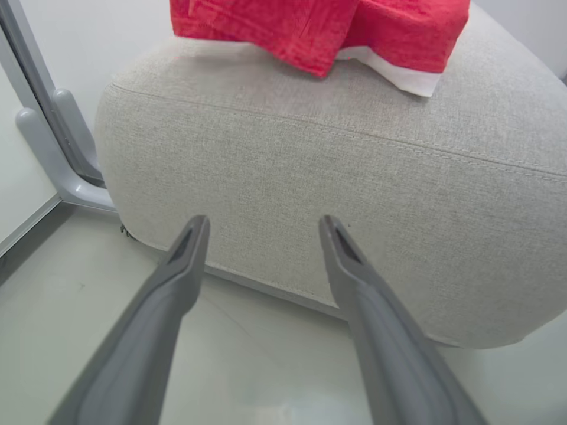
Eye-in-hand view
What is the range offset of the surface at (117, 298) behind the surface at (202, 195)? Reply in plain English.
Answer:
About 18 cm further away.
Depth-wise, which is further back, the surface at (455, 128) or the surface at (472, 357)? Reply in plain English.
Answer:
The surface at (472, 357) is the farther one.
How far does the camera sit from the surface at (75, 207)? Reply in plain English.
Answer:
Close to 61 cm.
